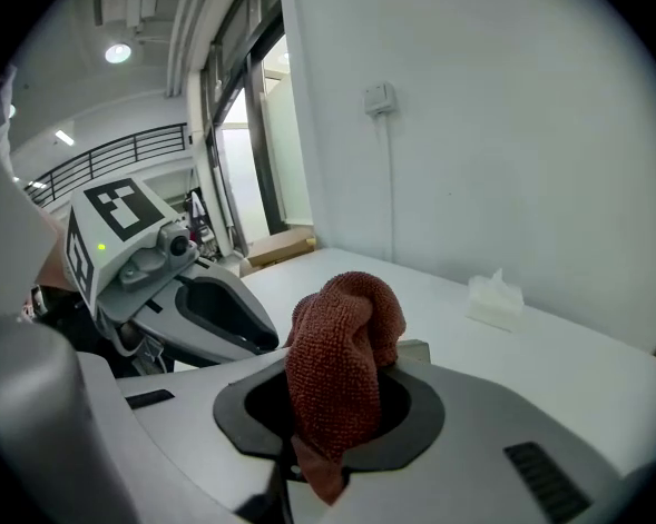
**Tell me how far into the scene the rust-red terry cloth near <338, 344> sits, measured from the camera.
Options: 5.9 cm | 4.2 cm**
5.9 cm

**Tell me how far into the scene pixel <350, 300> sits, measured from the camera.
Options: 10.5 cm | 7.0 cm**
7.0 cm

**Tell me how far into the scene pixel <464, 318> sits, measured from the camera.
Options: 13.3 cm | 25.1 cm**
25.1 cm

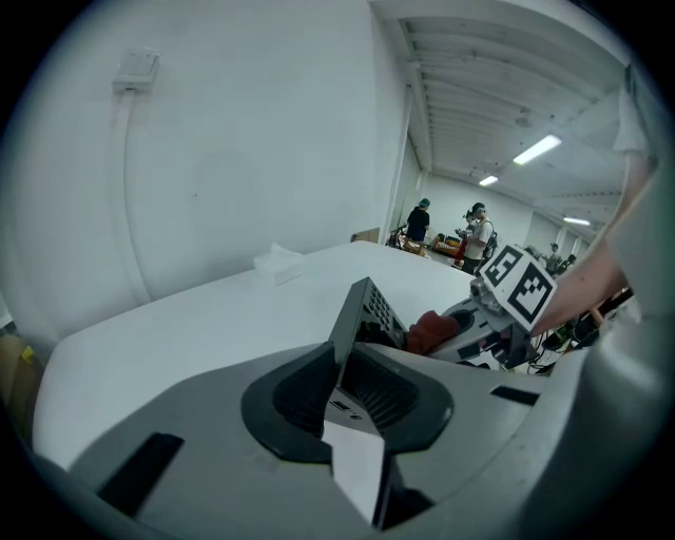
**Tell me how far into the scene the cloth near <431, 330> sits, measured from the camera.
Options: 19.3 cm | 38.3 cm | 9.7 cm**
19.3 cm

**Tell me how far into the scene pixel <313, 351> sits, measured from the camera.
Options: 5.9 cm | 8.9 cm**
8.9 cm

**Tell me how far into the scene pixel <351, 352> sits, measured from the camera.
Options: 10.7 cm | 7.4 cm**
10.7 cm

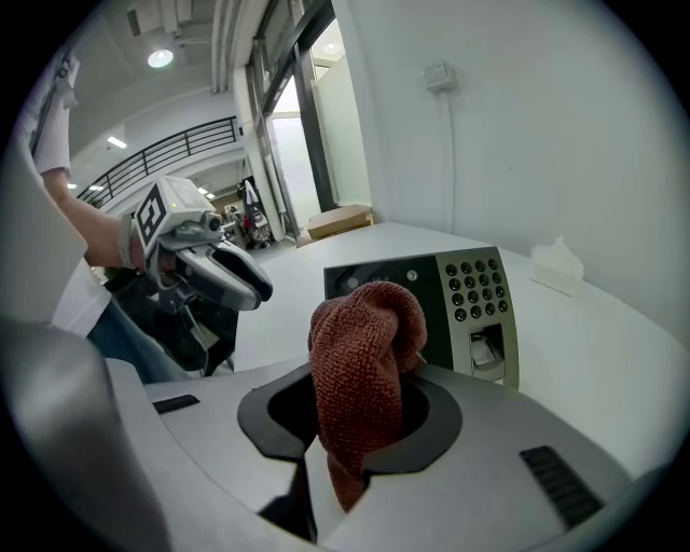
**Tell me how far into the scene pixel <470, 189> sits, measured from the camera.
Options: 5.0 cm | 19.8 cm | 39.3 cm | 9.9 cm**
39.3 cm

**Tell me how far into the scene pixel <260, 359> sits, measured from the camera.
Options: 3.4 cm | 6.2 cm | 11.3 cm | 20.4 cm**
20.4 cm

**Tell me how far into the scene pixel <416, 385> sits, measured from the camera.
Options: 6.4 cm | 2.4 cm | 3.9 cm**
6.4 cm

